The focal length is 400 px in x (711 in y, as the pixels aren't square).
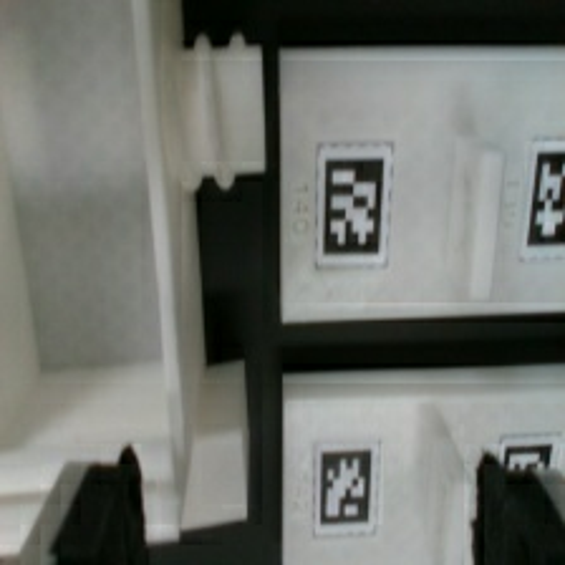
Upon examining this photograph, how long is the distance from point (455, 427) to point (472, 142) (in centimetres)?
6.5

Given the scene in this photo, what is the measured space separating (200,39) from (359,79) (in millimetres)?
53

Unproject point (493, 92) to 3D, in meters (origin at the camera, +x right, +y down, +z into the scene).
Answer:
(0.069, -0.035, 0.134)

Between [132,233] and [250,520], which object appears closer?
[132,233]

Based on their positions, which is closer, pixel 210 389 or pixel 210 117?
pixel 210 117

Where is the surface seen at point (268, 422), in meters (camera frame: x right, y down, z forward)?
(-0.007, 0.034, 0.166)

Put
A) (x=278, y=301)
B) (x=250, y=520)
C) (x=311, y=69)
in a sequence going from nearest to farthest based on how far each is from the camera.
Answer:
(x=311, y=69), (x=278, y=301), (x=250, y=520)

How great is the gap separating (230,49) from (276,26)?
0.034 m

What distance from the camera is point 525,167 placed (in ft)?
0.457

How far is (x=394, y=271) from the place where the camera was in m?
0.143

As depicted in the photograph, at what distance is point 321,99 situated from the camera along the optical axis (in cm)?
13.0

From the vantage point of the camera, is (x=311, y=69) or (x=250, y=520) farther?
(x=250, y=520)

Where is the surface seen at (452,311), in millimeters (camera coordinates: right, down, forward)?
(61, 7, 148)

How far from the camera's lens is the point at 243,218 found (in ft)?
0.483

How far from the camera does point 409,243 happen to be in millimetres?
142

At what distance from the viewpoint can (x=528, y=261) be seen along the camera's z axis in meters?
0.146

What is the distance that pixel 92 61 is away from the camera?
13.2 centimetres

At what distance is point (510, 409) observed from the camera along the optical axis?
0.158 meters

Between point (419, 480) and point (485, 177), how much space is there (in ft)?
0.247

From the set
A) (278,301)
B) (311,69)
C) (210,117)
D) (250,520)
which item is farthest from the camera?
(250,520)

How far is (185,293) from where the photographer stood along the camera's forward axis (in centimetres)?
12.4

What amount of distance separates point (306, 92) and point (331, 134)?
0.038 ft

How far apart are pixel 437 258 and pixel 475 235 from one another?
1.9 centimetres
